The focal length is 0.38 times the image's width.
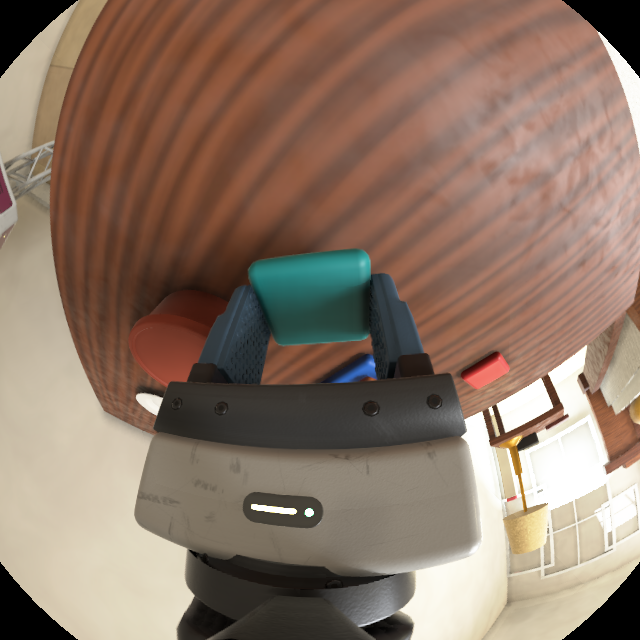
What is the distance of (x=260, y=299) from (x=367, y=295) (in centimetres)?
5.4

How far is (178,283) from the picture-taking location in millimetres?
180

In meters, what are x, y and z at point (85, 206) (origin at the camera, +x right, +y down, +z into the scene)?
(-0.197, -0.096, 0.118)

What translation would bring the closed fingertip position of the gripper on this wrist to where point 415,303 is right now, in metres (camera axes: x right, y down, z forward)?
(0.082, -0.006, 0.059)

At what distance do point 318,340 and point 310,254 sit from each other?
5.4 centimetres

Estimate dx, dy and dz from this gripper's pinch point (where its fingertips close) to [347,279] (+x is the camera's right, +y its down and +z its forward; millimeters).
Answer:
(15, -11, -21)

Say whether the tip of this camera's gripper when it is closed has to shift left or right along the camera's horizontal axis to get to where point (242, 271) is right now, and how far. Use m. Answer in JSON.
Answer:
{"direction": "left", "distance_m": 0.055}

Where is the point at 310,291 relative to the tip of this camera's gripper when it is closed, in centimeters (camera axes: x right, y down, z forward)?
(-0.2, -0.6, -1.6)

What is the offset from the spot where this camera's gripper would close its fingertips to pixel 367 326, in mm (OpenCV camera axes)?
(29, 11, 3)

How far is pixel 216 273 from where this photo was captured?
17.4cm

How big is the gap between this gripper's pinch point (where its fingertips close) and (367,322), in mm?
30

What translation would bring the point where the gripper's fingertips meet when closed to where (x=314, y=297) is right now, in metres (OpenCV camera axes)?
(0.000, -0.004, -0.013)

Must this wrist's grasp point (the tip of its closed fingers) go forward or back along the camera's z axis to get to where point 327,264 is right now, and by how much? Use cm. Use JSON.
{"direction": "back", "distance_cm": 2.6}

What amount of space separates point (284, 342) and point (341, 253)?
6.5 centimetres

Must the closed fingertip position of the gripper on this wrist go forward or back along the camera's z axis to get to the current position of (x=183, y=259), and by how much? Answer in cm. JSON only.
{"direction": "forward", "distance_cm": 3.2}

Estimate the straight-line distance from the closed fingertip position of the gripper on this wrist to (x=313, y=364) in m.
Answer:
0.136

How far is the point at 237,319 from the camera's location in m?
0.103

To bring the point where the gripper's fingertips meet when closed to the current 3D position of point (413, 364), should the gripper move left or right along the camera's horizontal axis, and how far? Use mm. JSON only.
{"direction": "right", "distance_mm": 33}

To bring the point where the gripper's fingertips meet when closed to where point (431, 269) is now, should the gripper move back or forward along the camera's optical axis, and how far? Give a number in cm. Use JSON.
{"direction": "forward", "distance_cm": 3.4}

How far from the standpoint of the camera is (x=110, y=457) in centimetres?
47.9
